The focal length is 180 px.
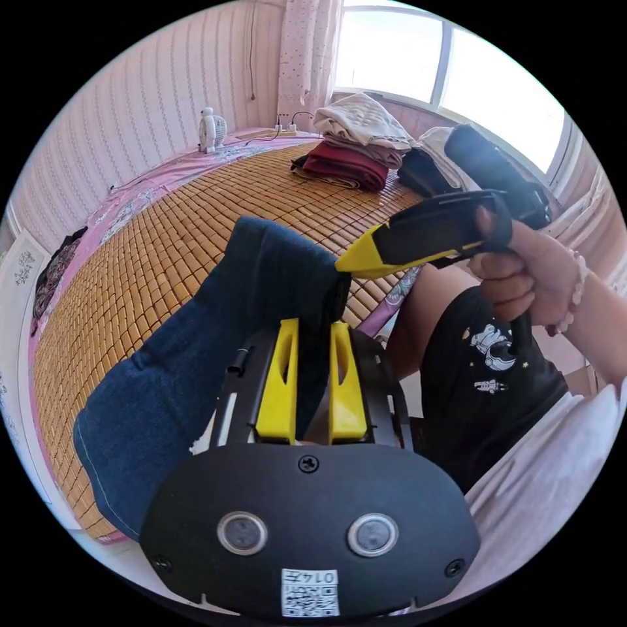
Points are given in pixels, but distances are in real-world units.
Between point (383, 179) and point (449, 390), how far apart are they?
1.723 ft

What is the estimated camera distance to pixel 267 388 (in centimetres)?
7.5

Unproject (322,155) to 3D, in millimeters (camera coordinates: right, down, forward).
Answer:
(21, -458, 391)

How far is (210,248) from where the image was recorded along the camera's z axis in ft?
1.042

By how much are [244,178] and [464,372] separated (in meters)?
0.729

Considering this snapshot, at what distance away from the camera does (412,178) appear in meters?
0.455

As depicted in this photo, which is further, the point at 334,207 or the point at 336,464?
the point at 334,207

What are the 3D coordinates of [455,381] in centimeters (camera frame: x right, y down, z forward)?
(17.8, 7.8, 18.5)

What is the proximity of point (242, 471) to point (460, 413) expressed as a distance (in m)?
0.233

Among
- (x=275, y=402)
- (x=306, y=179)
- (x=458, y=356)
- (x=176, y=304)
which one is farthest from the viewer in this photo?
(x=306, y=179)

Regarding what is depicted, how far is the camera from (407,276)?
1.067 feet

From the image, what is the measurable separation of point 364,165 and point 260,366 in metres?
0.554

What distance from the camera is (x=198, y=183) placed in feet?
1.558

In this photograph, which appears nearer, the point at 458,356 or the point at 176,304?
the point at 458,356

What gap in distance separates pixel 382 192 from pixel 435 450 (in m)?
0.617

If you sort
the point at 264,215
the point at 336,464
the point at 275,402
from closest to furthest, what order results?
1. the point at 336,464
2. the point at 275,402
3. the point at 264,215

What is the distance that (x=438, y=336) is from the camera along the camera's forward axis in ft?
0.779

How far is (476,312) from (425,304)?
3.66 inches

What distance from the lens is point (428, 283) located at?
28.9cm

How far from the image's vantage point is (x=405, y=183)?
49.8 cm

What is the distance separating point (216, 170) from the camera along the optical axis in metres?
0.521

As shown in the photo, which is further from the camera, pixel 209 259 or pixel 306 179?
pixel 306 179

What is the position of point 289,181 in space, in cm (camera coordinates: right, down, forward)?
(-7.6, -41.3, 45.6)
